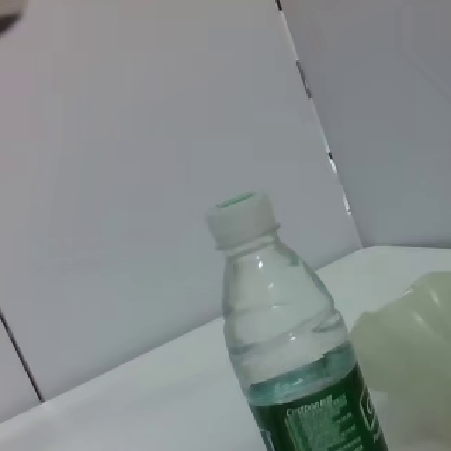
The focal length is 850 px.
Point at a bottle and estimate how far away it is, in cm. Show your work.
Position in the image: (292, 360)
Opposite edges: (241, 388), (350, 345)
Size in pixels = √((350 - 241)² + (388 - 345)²) = 117 px
True size ≈ 5.7 cm
Depth = focal length × true size / size in pixels = 850 × 5.7 / 117 = 41.4 cm
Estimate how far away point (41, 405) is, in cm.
84.6
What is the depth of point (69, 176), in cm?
84.5
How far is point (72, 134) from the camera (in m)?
0.84
